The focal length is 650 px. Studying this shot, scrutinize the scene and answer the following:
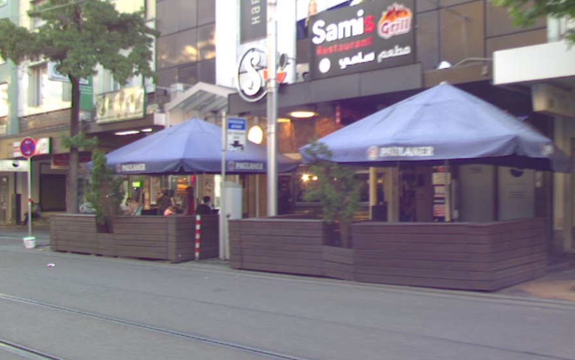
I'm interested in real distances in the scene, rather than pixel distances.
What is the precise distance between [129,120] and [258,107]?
5.81 metres

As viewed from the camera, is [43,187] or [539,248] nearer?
[539,248]

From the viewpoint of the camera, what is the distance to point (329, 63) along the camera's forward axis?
580 inches

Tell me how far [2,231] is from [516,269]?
25.6m

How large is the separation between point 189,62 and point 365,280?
14.3 m

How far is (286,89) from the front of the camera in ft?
51.9

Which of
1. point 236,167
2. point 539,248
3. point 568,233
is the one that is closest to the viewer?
point 539,248

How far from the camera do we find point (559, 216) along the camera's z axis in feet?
44.4

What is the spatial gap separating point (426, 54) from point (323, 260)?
7.01 meters

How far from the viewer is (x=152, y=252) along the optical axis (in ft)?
48.9

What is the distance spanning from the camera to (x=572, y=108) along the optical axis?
12629 millimetres

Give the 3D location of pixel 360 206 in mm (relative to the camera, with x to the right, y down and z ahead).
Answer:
(1261, 440, 11005)

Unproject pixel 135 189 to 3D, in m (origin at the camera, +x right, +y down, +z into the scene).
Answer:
(-5.68, 0.36, 25.03)

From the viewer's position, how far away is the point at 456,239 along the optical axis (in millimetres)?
9339

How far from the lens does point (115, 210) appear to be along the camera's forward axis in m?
16.7

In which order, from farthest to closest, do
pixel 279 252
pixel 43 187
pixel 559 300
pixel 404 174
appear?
pixel 43 187 → pixel 404 174 → pixel 279 252 → pixel 559 300

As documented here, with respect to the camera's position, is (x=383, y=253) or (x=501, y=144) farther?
(x=383, y=253)

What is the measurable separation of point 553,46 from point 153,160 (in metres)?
9.08

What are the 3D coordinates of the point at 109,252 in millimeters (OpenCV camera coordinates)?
(-4288, 1721, 16196)

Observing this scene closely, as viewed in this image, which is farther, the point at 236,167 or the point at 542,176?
the point at 236,167

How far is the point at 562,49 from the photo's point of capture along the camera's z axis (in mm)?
10894

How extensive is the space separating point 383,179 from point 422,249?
754cm

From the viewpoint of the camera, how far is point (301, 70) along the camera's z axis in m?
17.3
